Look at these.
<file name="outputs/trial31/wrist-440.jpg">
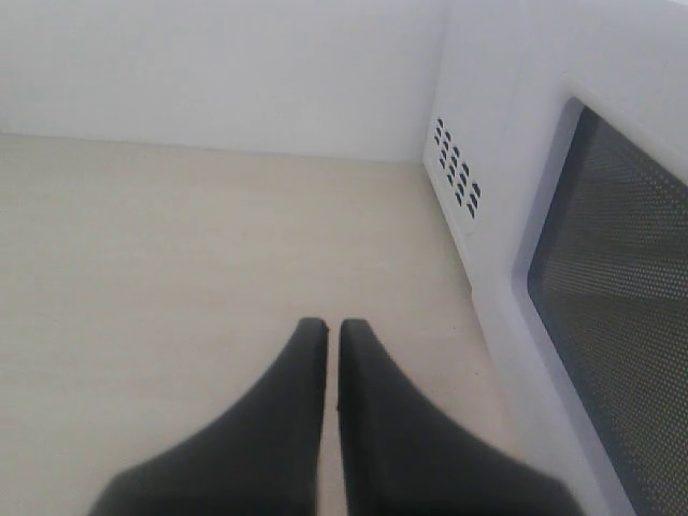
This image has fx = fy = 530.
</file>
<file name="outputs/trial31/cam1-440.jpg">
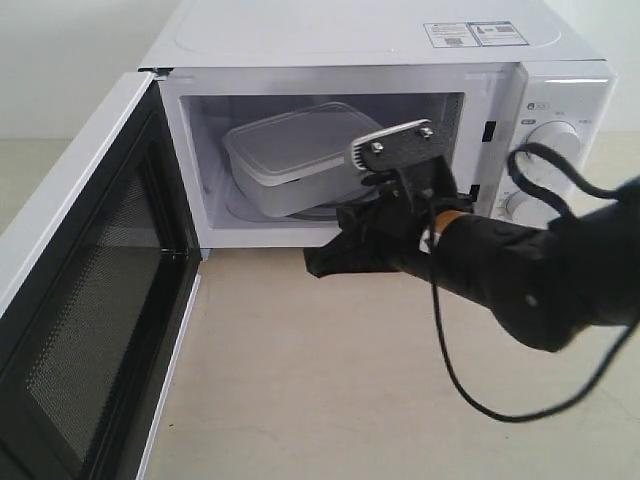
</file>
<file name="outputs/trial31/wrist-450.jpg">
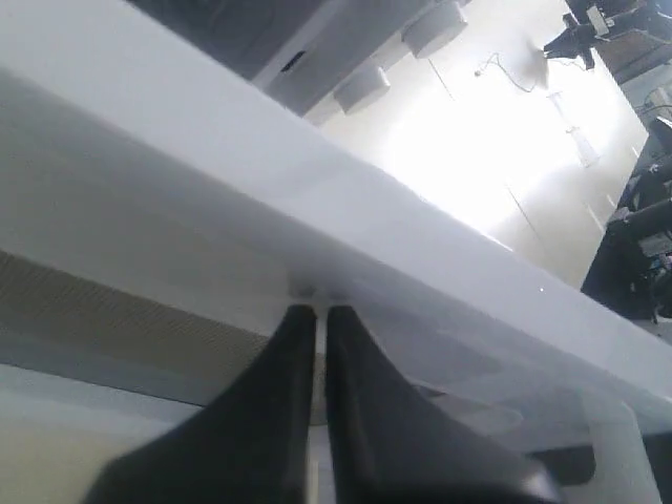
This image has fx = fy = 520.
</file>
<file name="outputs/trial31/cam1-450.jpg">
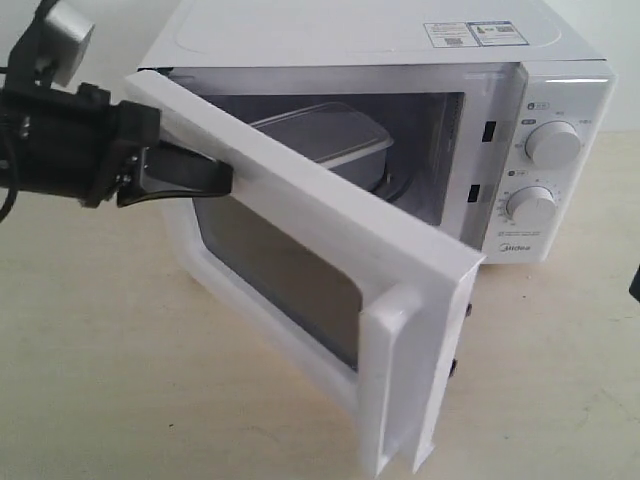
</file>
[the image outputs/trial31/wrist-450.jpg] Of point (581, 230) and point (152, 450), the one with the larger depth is point (581, 230).
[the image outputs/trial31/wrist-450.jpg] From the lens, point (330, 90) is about 13.1 inches away.
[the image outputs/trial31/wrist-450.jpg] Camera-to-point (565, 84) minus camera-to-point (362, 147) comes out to 21.5 inches.
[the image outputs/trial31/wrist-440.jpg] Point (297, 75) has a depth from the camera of 23.9 inches.
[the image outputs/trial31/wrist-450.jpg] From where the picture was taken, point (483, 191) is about 28.4 inches away.
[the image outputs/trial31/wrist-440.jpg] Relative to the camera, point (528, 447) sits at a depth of 12.8 inches.
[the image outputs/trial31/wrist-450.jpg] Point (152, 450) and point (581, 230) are 36.0 inches apart.
